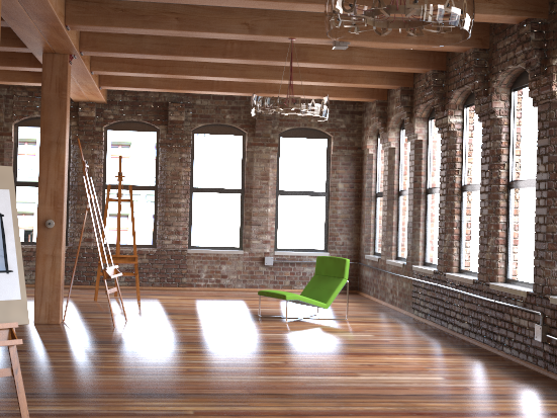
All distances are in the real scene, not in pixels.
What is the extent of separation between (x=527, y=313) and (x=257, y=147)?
7.87m

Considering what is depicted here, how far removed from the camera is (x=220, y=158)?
15.5m

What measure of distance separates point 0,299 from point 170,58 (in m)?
5.89

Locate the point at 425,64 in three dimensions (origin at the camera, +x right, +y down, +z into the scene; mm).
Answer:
(1766, -1741, 10757)

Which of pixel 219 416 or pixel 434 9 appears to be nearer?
pixel 434 9

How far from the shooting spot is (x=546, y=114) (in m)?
7.97

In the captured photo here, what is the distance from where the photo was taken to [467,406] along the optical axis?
6373 mm

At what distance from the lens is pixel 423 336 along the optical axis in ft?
33.1

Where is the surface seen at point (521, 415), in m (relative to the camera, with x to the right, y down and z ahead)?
(1.66, 1.41, 6.12)

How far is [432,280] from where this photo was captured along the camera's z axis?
11230 mm

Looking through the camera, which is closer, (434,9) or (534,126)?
(434,9)

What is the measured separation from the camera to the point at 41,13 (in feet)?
26.8

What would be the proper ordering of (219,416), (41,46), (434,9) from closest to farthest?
(434,9) < (219,416) < (41,46)

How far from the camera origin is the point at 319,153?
51.5ft

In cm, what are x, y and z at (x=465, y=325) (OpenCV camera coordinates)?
(208, 129, 993)

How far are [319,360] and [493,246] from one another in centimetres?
237

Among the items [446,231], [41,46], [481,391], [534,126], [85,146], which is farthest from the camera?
[85,146]

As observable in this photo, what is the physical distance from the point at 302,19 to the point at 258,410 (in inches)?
177

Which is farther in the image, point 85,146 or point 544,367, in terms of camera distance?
point 85,146

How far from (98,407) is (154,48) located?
5.40 m

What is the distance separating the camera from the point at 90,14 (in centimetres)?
883

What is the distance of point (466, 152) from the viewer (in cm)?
1064

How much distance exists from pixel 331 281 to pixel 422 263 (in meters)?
1.43
